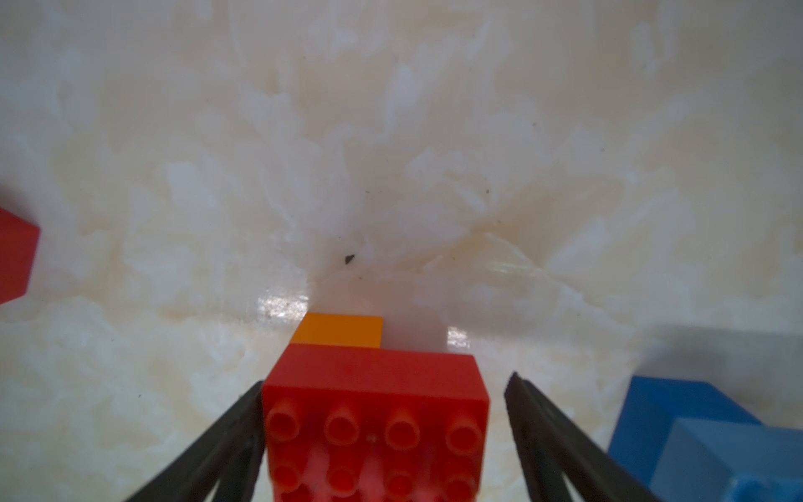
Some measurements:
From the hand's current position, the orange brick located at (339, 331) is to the left.
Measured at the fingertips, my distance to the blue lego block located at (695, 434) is 102 mm.
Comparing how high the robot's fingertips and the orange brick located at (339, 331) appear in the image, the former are lower.
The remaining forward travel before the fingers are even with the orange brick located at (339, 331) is 17 mm.
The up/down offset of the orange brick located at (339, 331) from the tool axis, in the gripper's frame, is 14 mm up.
